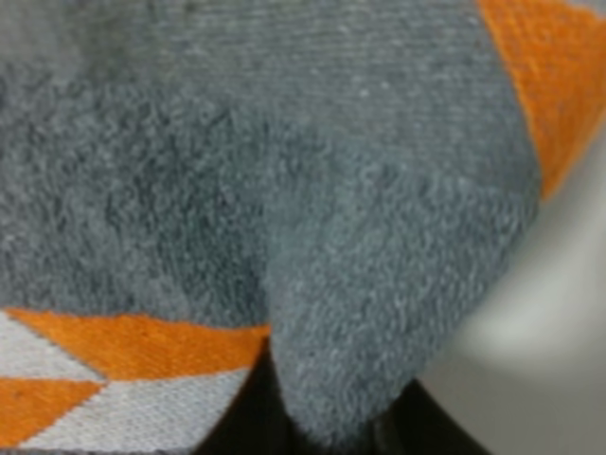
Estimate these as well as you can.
For this image, is point (x=505, y=325) less than 2 inches away from the camera? True or false?
False.
What distance is there between point (x=561, y=418) and point (x=506, y=365)?
They're about 0.7 inches apart.
what depth is point (x=510, y=363) at
Looks like 4.7 inches.
How far is point (x=543, y=294) from where the picture was taken?
Close to 4.5 inches.
Checking: how far is point (x=579, y=281) from my camera right now?
It's 4.5 inches away.
How far into the scene is point (x=506, y=365), counting from the camera?
Roughly 4.8 inches.
Report the depth value at point (x=536, y=314).
I'd say 4.6 inches.
What's the as-the-crow-flies distance from point (x=536, y=314) to point (x=579, y=281)?
It's about 0.4 inches.
